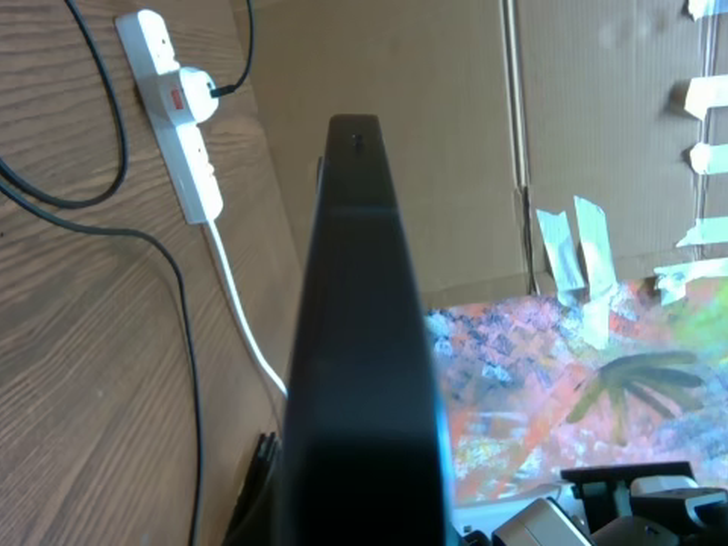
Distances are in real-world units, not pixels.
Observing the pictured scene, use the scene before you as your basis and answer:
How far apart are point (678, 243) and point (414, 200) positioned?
50.9 centimetres

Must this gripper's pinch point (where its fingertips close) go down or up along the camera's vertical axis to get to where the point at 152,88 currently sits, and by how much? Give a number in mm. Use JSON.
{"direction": "up", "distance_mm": 207}

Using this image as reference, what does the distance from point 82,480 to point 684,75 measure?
3.239 ft

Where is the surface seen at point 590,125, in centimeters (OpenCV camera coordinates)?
(39.1, -25.5, 85.2)

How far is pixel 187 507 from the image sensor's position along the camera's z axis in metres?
0.429

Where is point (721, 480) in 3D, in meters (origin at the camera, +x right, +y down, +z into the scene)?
(0.845, 0.490, 1.167)

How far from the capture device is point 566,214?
917 mm

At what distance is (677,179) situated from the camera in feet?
2.908

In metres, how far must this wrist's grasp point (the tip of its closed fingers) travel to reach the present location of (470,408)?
1.076

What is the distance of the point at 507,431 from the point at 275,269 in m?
0.683

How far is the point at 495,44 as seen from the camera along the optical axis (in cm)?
80.6

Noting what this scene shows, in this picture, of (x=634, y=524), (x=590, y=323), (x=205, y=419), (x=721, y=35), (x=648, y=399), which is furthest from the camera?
(x=648, y=399)

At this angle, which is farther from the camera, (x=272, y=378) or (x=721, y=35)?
(x=721, y=35)

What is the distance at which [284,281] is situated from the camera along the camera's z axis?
841 mm

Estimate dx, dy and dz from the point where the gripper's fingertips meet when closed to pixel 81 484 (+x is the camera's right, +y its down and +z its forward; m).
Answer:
(-0.180, 0.103, 0.217)

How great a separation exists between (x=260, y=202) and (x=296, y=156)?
15.5 cm

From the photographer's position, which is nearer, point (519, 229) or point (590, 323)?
point (519, 229)

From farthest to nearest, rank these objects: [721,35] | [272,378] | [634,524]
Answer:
[721,35] → [272,378] → [634,524]

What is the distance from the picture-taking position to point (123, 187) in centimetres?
41.3

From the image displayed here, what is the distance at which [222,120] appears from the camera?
673 millimetres

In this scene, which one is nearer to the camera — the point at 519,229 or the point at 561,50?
the point at 561,50

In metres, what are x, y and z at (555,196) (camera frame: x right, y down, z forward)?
(0.350, -0.140, 0.903)

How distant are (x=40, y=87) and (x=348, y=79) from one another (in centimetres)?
57.6

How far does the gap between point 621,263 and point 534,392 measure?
334 mm

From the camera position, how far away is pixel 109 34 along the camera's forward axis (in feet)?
1.402

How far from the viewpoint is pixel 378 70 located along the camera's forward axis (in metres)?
0.827

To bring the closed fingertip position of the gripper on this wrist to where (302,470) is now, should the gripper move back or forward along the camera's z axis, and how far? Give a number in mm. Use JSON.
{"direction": "back", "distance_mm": 56}
